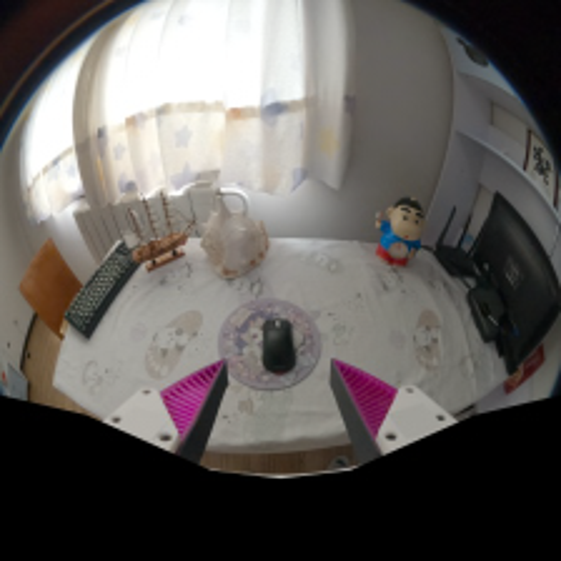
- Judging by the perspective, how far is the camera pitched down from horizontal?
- ~47°
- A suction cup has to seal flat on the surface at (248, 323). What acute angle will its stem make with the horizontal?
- ~89°
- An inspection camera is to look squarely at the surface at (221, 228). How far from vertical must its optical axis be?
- ~51°
